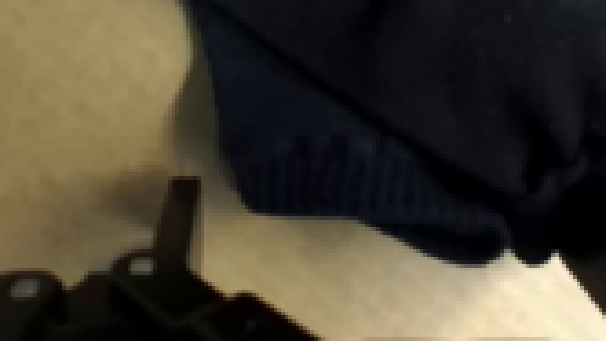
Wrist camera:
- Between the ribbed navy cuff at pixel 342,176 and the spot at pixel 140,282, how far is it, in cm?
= 6.1
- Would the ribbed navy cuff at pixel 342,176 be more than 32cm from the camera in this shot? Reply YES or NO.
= NO
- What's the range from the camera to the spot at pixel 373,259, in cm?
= 17.6
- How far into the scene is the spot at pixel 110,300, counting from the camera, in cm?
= 11.2
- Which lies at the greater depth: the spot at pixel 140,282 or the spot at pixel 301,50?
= spot at pixel 301,50
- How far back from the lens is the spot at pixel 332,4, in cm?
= 14.9
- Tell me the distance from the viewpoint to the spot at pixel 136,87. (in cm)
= 16.1
